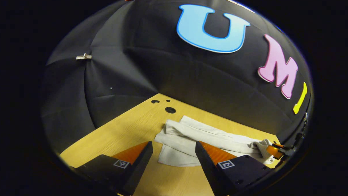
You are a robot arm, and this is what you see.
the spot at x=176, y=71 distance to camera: 42.8 centimeters
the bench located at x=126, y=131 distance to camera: 24.4 centimeters
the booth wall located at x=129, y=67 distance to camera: 46.9 centimeters
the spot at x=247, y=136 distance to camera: 32.7 centimeters
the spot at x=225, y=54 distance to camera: 29.2 centimeters
